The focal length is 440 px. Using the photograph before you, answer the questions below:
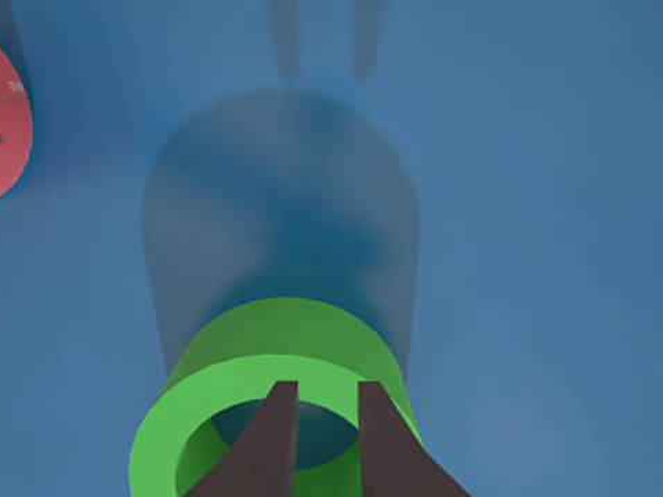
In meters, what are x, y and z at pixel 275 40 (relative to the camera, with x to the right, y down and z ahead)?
(-0.021, -0.076, 0.162)

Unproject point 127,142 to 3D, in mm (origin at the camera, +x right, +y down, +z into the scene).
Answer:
(-80, -41, 171)

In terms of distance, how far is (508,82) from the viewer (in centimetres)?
16.8

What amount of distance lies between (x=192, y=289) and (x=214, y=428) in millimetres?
71

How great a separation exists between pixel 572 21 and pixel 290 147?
0.112 m

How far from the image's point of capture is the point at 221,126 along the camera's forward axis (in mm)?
170

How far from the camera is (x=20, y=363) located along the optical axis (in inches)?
7.77

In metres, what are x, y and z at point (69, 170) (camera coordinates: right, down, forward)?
(-0.104, -0.031, 0.173)

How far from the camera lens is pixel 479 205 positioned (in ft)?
0.594

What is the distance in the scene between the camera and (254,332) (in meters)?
0.161

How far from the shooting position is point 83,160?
0.172 m

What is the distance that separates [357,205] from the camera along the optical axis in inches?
7.08

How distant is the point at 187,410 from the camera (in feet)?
0.493

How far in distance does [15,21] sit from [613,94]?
22.4 centimetres

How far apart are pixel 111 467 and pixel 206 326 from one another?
0.094 meters

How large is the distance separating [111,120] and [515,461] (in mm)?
238

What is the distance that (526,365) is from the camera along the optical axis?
20.3 centimetres
